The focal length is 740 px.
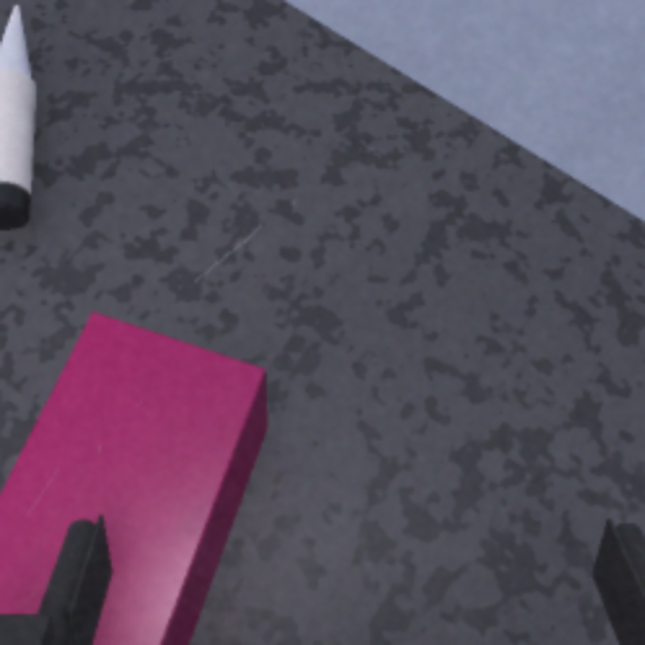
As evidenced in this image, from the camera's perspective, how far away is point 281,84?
272 millimetres

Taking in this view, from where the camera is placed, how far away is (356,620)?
20.7 centimetres

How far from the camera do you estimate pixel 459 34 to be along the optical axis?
1.253 metres

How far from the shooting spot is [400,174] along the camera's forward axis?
0.855ft

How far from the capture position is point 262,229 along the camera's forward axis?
0.818 feet

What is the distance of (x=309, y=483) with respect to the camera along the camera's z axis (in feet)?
0.720

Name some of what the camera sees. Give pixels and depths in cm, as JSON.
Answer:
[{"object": "marker", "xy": [6, 135], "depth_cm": 23.8}, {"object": "block", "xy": [156, 493], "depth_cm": 16.0}]

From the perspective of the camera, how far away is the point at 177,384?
169 millimetres

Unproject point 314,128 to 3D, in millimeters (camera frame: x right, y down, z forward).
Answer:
(-3, -71, 266)

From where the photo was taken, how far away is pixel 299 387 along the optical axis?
0.754 feet
